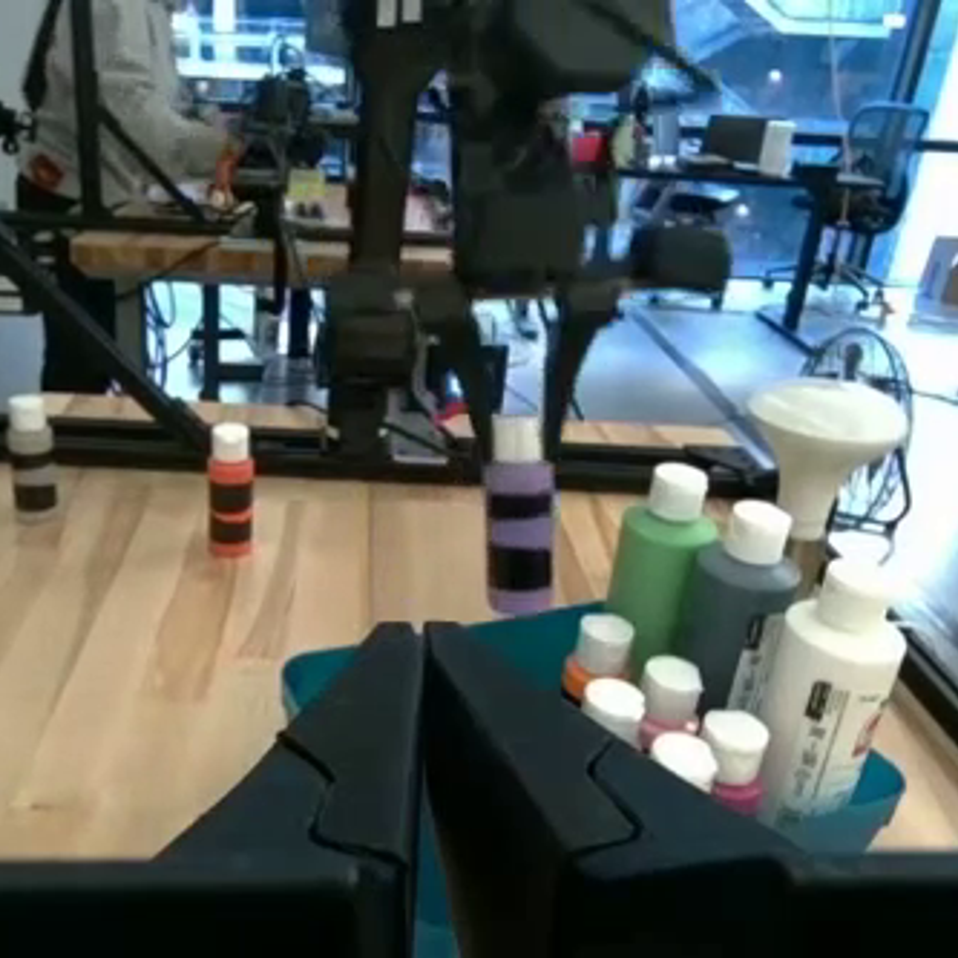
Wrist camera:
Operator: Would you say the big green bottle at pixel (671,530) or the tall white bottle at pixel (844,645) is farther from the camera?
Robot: big green bottle
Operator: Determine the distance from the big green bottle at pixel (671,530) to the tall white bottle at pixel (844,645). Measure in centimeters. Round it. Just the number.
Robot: 11
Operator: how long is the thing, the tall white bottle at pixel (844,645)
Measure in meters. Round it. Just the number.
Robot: 0.12
